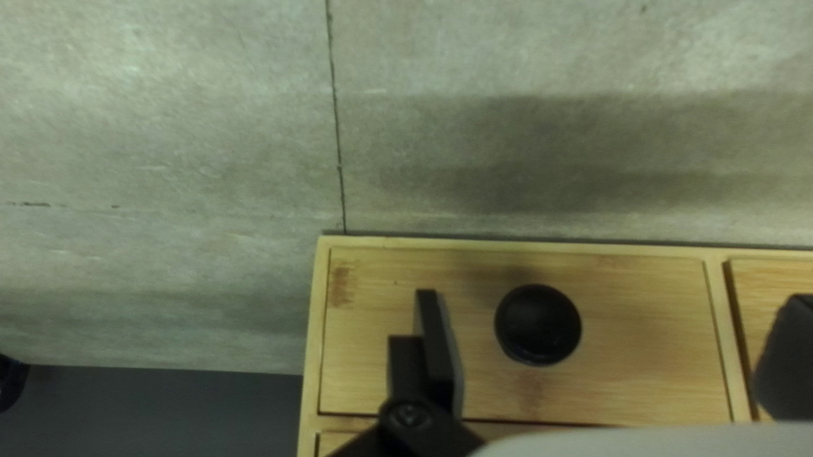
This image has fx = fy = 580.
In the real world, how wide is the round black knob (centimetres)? 3.0
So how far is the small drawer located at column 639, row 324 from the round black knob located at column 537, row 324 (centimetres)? 5.1
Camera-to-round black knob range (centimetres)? 20.3
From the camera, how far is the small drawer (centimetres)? 22.5
